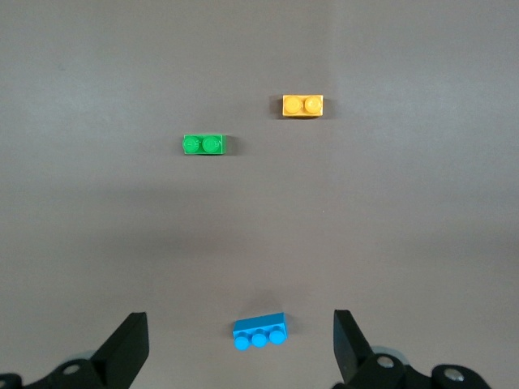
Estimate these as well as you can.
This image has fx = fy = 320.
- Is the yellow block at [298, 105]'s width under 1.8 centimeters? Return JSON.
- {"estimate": false}
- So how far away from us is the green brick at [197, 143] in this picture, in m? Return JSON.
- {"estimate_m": 0.491}
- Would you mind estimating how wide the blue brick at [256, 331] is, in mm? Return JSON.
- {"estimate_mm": 55}
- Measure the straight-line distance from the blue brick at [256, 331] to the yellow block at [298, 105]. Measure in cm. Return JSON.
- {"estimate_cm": 39.0}
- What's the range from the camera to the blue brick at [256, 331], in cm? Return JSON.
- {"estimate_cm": 55.2}
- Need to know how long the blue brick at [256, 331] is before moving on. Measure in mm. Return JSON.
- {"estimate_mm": 96}
